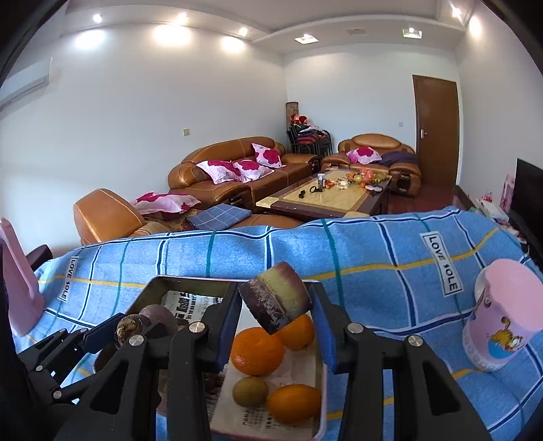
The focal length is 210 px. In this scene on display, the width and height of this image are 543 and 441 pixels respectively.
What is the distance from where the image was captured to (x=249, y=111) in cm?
304.7

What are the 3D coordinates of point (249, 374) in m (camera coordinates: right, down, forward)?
(-0.020, 0.115, 0.141)

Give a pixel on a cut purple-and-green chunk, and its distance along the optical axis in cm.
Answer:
(275, 299), 10.6 cm

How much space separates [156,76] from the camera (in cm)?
165.9

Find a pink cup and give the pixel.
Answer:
(502, 315)

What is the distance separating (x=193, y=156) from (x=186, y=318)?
2452 millimetres

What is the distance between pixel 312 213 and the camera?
1.240m

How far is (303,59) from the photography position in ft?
10.454

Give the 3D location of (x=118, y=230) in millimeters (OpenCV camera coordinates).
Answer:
(-754, -14, 813)

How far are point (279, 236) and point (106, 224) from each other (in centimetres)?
100.0

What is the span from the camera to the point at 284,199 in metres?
1.475

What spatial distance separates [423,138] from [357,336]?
420.2 centimetres

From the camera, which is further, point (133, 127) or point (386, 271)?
point (133, 127)

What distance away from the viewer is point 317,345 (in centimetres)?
17.5

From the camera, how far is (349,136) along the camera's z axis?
3509mm

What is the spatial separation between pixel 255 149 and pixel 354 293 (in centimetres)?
293.6

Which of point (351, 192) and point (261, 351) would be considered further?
point (351, 192)

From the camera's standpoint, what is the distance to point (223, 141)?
2.766 metres

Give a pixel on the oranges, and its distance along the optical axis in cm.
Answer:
(257, 351), 14.7 cm
